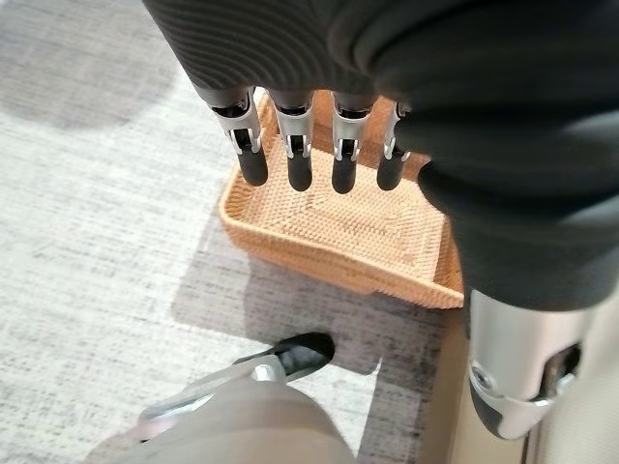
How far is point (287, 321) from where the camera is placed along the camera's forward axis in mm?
563

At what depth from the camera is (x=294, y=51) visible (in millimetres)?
71

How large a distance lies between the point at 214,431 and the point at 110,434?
38.1 cm

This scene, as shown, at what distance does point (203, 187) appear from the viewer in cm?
59.6

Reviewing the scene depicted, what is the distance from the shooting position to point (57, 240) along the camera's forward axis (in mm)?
529

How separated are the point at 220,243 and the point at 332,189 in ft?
0.771

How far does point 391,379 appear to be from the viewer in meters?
0.567

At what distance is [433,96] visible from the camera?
0.057 metres

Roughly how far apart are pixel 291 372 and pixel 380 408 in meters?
0.180

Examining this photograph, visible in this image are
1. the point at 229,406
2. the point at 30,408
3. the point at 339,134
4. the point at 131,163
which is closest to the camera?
the point at 339,134

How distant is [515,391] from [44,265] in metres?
0.674

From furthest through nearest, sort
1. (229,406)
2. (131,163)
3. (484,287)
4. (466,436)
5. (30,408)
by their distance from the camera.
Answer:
(131,163), (30,408), (466,436), (229,406), (484,287)

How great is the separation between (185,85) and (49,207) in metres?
0.348

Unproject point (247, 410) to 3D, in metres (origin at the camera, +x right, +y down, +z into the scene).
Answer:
(-0.057, 0.134, 0.253)

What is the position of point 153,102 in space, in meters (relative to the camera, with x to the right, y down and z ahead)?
(-0.330, -0.298, 0.619)

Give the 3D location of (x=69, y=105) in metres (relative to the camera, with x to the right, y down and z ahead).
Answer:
(-0.480, -0.280, 0.591)

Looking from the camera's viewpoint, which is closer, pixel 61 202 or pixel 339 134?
pixel 339 134

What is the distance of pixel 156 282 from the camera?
21.22 inches

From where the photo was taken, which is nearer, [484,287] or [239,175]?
[484,287]

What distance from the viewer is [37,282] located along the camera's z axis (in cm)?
50.8

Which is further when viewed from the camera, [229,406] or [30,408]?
[30,408]

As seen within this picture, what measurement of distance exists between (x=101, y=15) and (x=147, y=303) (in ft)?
2.050

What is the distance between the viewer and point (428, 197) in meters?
0.071
